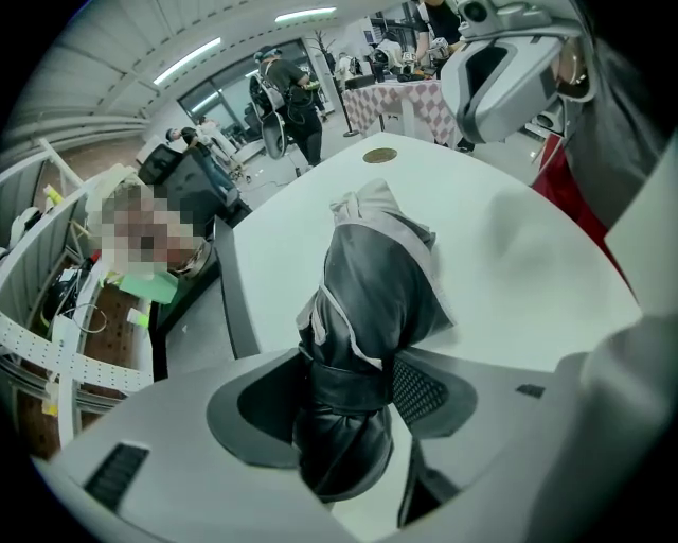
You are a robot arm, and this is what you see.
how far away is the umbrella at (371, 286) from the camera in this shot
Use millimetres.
94 mm
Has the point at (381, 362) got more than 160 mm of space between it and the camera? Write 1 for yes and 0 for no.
0
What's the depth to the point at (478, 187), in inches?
6.0 in
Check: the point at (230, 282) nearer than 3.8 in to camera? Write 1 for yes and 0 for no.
0
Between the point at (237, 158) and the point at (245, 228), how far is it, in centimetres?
438.9 cm
